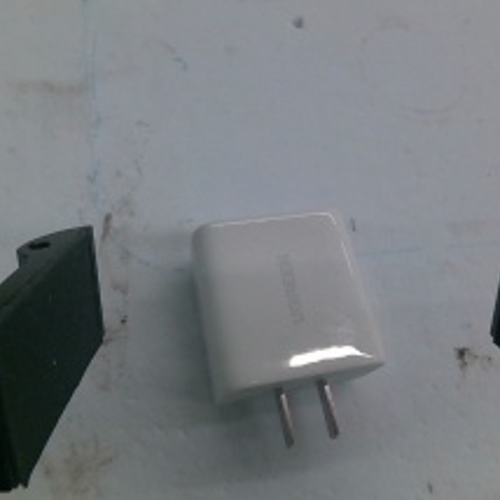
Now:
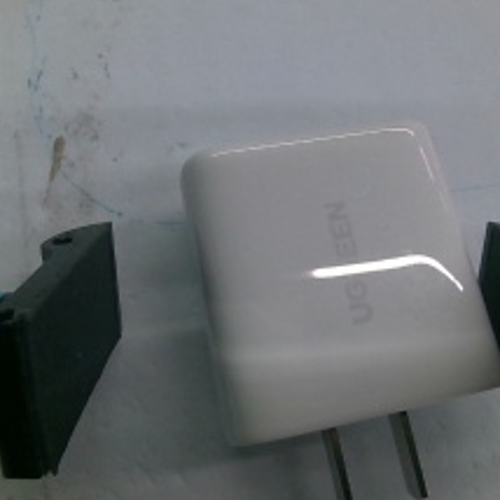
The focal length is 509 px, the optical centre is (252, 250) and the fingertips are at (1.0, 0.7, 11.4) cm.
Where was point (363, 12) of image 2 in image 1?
[309, 136]
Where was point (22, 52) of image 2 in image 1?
[84, 157]
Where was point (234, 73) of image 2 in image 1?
[223, 174]
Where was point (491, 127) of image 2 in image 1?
[393, 213]
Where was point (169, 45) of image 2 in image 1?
[181, 155]
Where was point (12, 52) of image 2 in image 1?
[78, 157]
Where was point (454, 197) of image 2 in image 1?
[362, 257]
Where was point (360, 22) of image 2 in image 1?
[307, 143]
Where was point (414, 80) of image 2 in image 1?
[342, 182]
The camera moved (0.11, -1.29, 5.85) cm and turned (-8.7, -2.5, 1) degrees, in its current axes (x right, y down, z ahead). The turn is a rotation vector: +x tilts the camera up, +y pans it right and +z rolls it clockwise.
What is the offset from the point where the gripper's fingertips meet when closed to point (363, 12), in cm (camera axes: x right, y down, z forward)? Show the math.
In image 1: (309, 136)
Lens distortion: small
With the camera's turn undone = (309, 136) rotated by (8.7, 2.5, -1) degrees = (332, 49)
Disparity in y = 49 - 12 = 37 px
Pixels from centre = 49 - 250 = -201 px
Depth = (focal length * move down - pixels from centre * move ahead) / disparity = (509 * (-1.29) - (-201) * 5.85) / 37 = (-656.61 - (-1175.85)) / 37 = 519.24 / 37 = 14.0 cm
Right of the camera = (x - centre x) * depth / focal length = (363 - 252) * 14.0 / 509 = 3.1 cm
Down from the camera = (y - centre y) * depth / focal length = (12 - 250) * 14.0 / 509 = -6.5 cm
Offset = (right, down, depth) - fingertips = (3.1, -6.5, 14.0) - (1.0, 0.7, 11.4) = (2.1, -7.2, 2.6) cm
Between the fingers? no
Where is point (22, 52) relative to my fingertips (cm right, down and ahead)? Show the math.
In image 1: (84, 157)
Lens distortion: small
With the camera's turn undone = (84, 157) rotated by (8.7, 2.5, -1) degrees = (100, 79)
Disparity in x = 100 - 22 = 78 px
Pixels from centre = 100 - 252 = -152 px
Depth = (focal length * move right - pixels from centre * move ahead) / disparity = (509 * 0.11 - (-152) * 5.85) / 78 = (55.99 - (-889.2)) / 78 = 945.19 / 78 = 12.1 cm
Right of the camera = (x - centre x) * depth / focal length = (22 - 252) * 12.1 / 509 = -5.5 cm
Down from the camera = (y - centre y) * depth / focal length = (52 - 250) * 12.1 / 509 = -4.7 cm
Offset = (right, down, depth) - fingertips = (-5.5, -4.7, 12.1) - (1.0, 0.7, 11.4) = (-6.5, -5.4, 0.7) cm
Between the fingers? no
